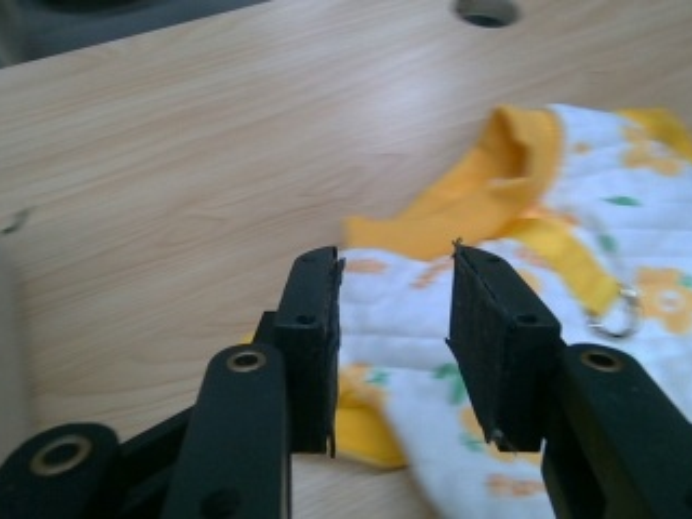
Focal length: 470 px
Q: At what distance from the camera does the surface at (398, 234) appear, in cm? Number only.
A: 20.2
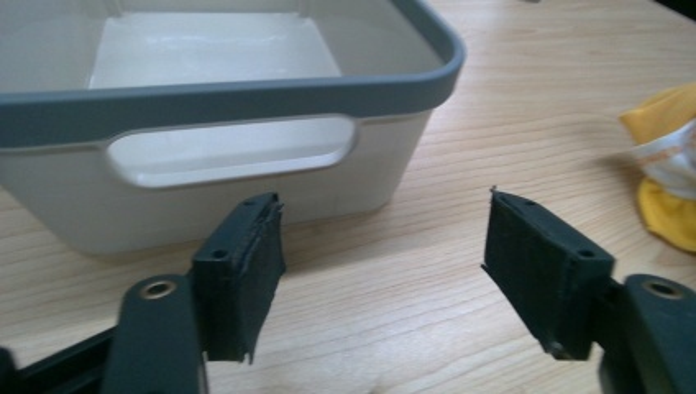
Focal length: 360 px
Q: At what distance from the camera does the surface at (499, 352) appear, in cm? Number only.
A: 16.3
